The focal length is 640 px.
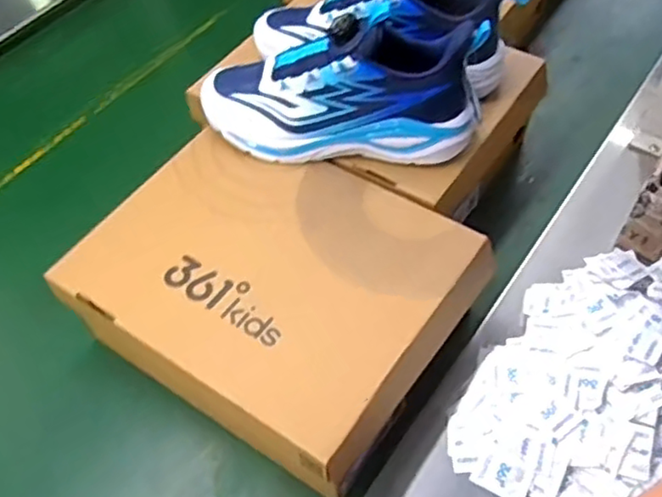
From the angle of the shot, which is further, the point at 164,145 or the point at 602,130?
the point at 164,145

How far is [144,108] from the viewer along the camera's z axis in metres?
0.942

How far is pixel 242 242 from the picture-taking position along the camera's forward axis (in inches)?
22.94

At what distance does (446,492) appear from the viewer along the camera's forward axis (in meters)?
0.529

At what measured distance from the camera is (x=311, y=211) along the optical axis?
60.0 cm

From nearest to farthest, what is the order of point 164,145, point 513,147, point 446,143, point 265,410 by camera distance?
point 265,410
point 446,143
point 513,147
point 164,145

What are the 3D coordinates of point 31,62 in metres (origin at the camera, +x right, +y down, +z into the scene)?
(-0.444, -0.275, 0.959)

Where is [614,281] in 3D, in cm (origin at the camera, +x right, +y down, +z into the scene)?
(27.8, 3.3, 63.2)

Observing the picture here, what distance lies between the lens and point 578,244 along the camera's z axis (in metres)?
1.004

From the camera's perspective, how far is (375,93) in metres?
0.575

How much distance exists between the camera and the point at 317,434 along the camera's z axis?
0.468 m

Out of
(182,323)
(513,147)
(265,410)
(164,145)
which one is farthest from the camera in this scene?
(164,145)

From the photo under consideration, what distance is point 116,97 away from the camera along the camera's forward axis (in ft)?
2.993

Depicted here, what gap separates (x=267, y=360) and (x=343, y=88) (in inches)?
9.89

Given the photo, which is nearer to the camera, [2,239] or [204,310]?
[204,310]

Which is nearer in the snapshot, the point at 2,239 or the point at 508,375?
the point at 508,375

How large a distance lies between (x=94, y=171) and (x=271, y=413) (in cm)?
54.0

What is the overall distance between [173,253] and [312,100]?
0.622 ft

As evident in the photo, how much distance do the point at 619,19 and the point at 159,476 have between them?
87.0cm

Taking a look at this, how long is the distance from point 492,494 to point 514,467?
0.029 m

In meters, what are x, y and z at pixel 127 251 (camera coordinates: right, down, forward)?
(-0.183, 0.003, 0.579)

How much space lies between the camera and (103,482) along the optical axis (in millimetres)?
612

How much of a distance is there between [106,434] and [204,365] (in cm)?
22.1
